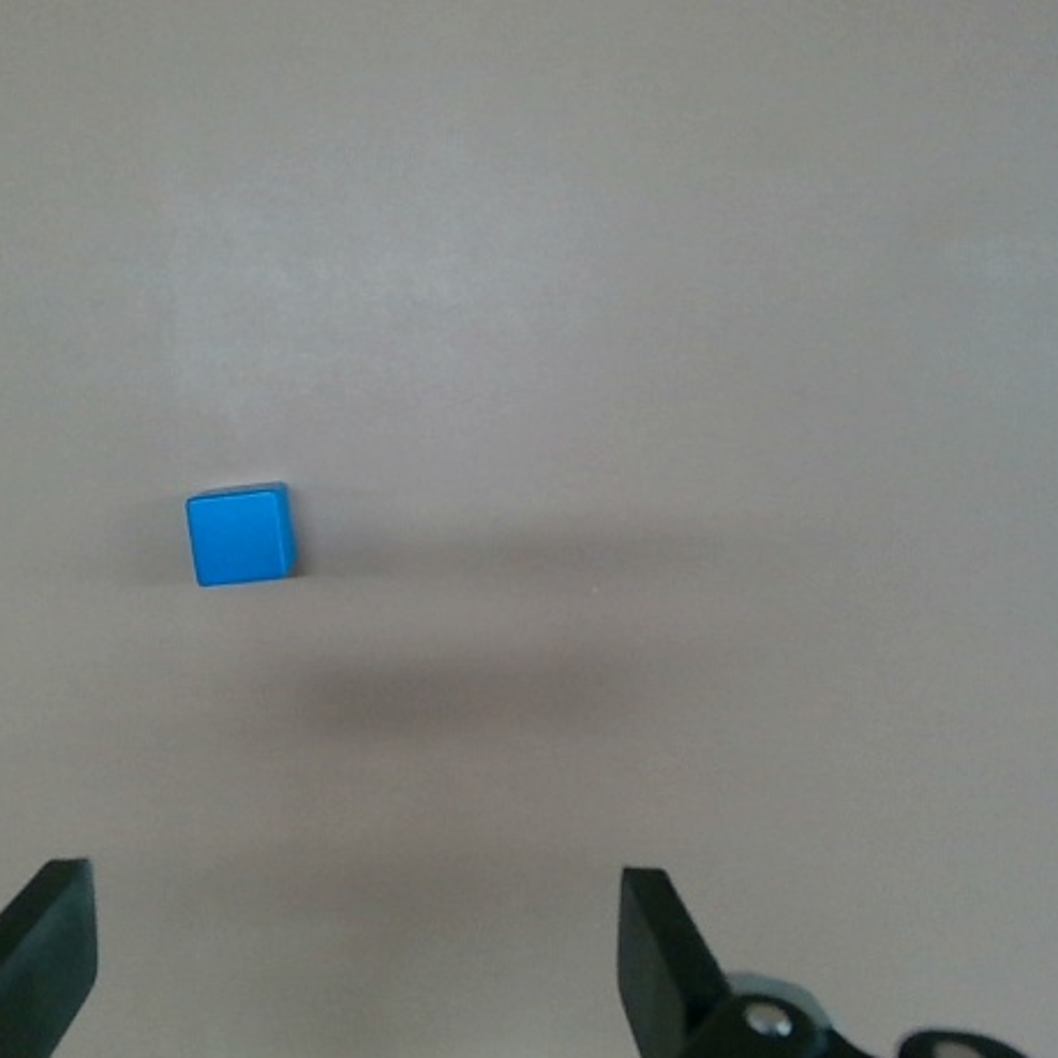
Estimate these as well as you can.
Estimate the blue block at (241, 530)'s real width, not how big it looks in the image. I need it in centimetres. 5.4 centimetres
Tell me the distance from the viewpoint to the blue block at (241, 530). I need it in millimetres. 489 millimetres
